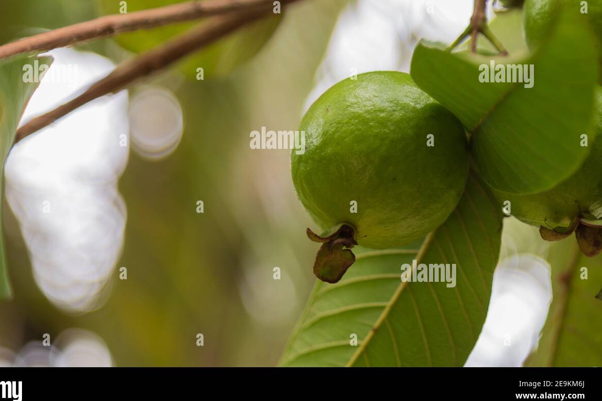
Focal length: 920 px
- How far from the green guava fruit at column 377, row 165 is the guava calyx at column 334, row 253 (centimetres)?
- 3.0 centimetres
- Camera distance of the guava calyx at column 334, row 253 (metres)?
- 0.267 metres
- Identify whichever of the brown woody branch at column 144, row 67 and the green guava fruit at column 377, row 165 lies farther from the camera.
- the brown woody branch
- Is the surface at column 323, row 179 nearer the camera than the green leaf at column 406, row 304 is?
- yes
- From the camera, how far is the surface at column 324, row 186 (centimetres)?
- 26.4 centimetres
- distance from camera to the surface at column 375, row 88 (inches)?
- 10.6 inches
